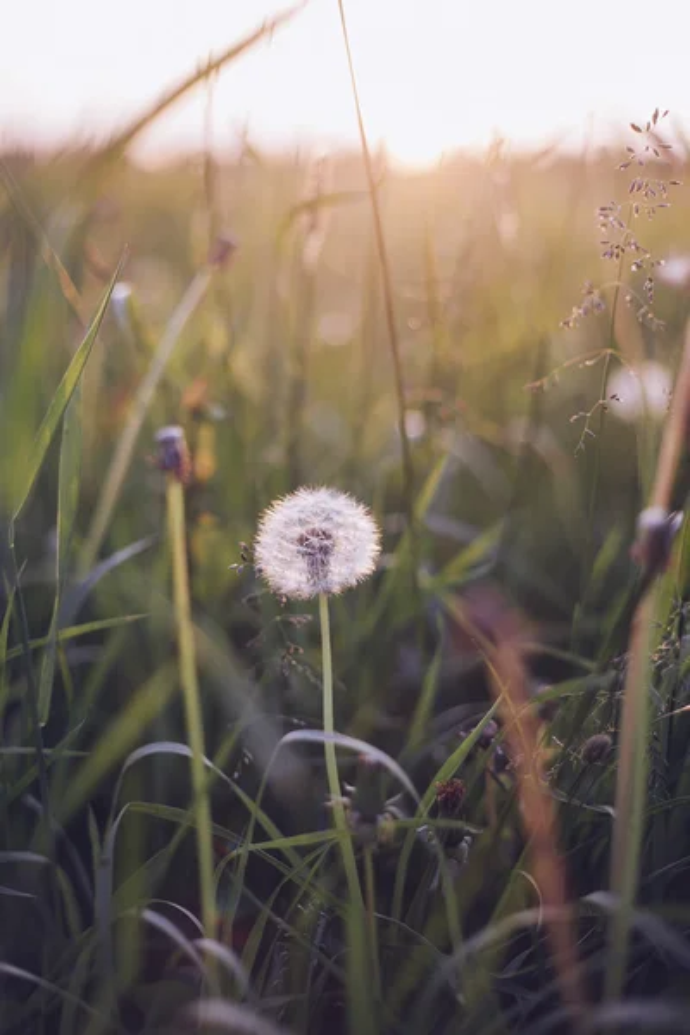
Input: How wide must the gripper open to fit around the white dandelion puff at pixel (316, 544)? Answer in cm. Return JSON.
Output: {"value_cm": 4.3}
Input: How much length does the wildflower bud at pixel (654, 540) have? Answer in cm. Return JSON.
Output: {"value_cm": 2.0}
Input: Compute the depth of the white dandelion puff at pixel (316, 544) in camera coordinates. Answer in cm. Return JSON.
Output: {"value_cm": 45.4}
Input: Please report the distance between the lens and the wildflower bud at pixel (654, 540). Answer in cm. Return JSON.
Output: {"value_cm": 37.4}
Input: camera to the curved blade of grass at pixel (62, 537) distance pls
Answer in cm. Return JSON.
Output: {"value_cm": 46.8}
